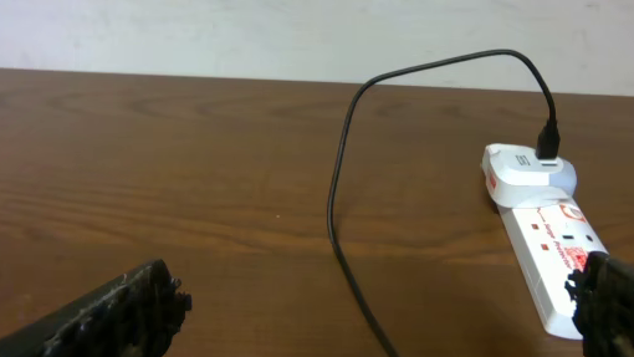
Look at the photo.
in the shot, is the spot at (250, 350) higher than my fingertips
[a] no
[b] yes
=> a
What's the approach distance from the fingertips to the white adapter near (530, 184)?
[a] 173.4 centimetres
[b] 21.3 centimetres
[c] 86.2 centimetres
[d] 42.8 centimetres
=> b
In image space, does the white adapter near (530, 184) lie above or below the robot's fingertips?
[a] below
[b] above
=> b
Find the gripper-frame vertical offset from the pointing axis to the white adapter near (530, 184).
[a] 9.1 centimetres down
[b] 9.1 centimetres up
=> a
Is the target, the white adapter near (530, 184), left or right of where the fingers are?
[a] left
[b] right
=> b
